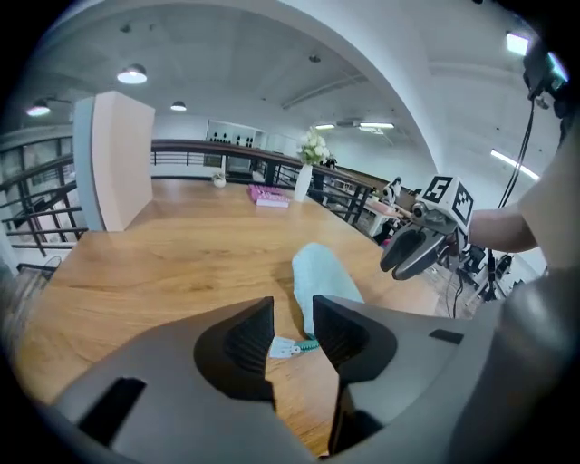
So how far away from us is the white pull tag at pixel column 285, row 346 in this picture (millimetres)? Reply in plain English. Somewhere near 155 mm.
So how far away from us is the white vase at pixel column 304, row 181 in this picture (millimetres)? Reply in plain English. Somewhere near 728 mm.
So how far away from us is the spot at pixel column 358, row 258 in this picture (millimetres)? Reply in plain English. Somewhere near 399 mm.
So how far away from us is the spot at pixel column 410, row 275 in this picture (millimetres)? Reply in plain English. Somewhere near 168 mm.
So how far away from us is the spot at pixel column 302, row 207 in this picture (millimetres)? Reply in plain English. Somewhere near 702 mm.
